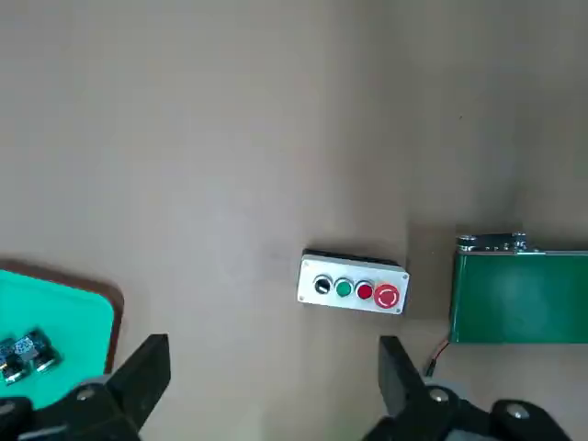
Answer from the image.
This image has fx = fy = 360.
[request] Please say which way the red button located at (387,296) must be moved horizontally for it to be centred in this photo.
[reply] left
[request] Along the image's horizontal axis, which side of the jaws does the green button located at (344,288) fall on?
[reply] right
